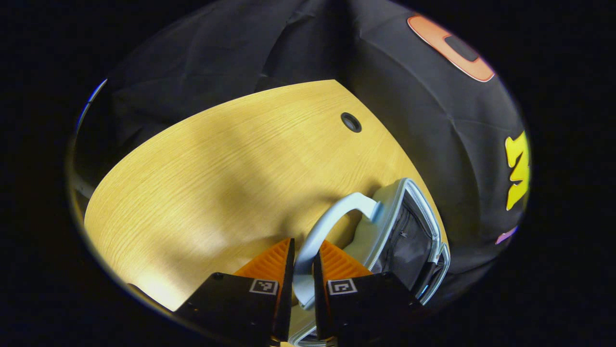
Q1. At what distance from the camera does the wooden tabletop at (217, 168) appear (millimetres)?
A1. Around 133 millimetres.

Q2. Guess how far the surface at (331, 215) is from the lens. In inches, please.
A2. I'd estimate 4.8 inches.

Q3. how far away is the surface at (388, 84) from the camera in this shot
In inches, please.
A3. Approximately 10.8 inches.

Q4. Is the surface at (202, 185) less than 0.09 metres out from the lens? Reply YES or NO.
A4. NO

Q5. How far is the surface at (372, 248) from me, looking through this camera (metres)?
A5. 0.116 metres.

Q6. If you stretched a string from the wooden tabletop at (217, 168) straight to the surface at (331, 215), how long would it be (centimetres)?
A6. 11.9 centimetres

